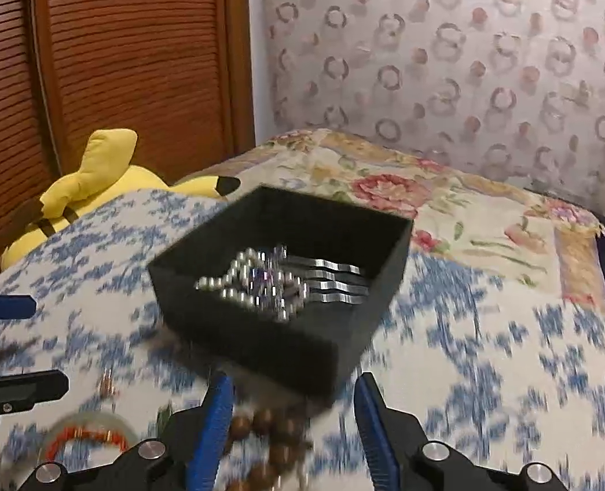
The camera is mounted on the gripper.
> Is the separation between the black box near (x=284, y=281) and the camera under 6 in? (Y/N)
N.
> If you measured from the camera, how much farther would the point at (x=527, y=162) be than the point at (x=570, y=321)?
57.2 in.
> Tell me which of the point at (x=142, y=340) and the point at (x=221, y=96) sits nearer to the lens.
The point at (x=142, y=340).
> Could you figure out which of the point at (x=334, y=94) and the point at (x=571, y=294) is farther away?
The point at (x=334, y=94).
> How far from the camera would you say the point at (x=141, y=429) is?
6.5 in.
